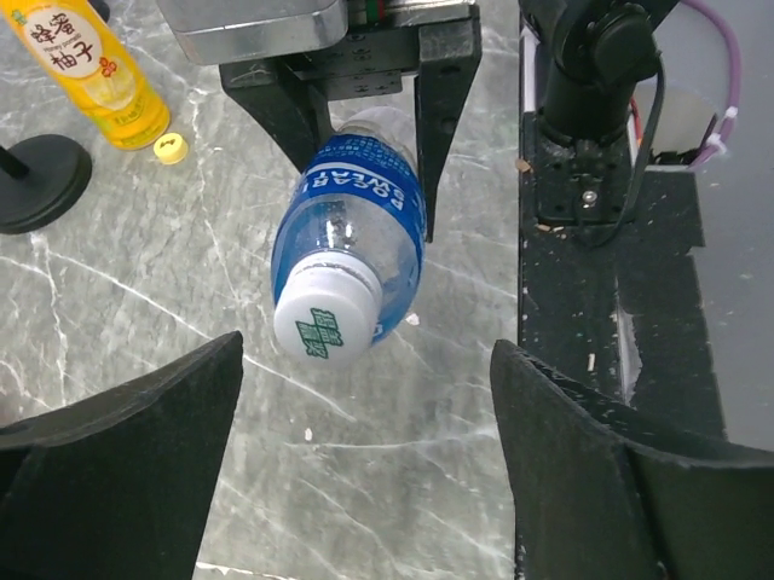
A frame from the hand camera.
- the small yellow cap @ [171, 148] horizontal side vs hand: left
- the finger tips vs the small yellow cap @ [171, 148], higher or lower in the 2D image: lower
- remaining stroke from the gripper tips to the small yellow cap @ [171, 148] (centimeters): 31
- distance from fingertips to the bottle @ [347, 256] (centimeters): 3
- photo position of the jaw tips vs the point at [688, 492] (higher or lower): higher
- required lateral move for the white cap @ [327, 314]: left
